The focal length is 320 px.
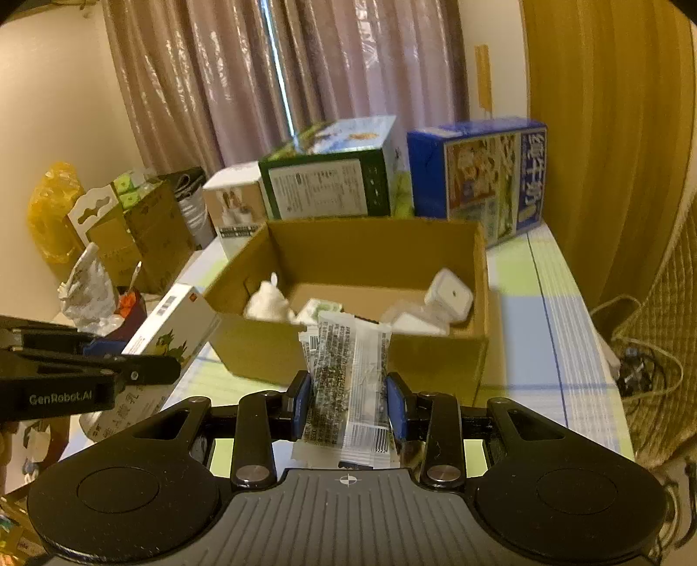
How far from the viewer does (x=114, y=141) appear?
1462mm

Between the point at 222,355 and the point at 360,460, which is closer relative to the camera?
the point at 360,460

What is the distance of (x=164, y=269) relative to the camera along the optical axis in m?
1.26

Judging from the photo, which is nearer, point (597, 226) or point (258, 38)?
point (597, 226)

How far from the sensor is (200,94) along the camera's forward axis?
1.30 meters

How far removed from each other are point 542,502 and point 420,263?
1.495ft

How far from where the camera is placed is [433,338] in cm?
28.1

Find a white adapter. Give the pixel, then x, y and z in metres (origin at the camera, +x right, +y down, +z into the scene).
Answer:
(449,296), at (0.142, -0.005, 0.441)

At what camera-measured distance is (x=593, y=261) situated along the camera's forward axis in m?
0.69

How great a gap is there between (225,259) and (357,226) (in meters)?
0.38

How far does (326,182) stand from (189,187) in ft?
4.18

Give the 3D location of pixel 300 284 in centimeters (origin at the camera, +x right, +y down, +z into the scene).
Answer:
(-8.4, -2.9, 58.6)

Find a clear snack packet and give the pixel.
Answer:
(349, 375)

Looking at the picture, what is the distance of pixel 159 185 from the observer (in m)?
1.24

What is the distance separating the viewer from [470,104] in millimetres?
1115

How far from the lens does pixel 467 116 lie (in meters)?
1.22

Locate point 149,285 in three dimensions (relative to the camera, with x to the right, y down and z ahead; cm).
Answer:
(-82.6, -6.3, 118.3)

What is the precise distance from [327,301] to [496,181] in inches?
14.16

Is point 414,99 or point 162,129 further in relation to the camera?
point 162,129
